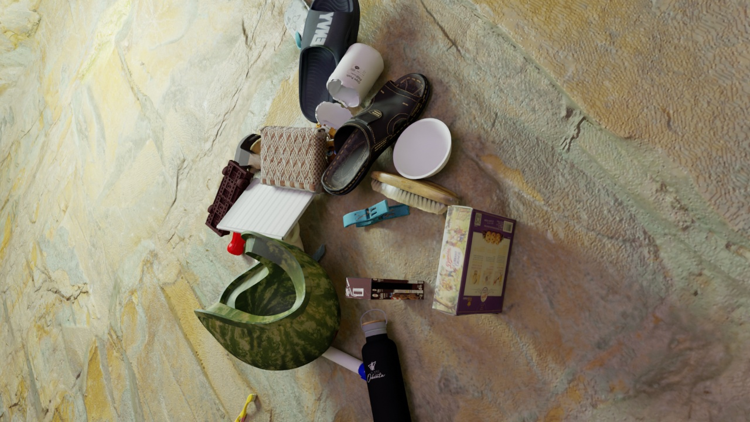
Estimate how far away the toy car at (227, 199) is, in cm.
121.7
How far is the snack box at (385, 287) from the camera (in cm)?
87.2
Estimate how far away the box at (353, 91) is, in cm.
99.6
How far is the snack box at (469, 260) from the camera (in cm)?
77.4
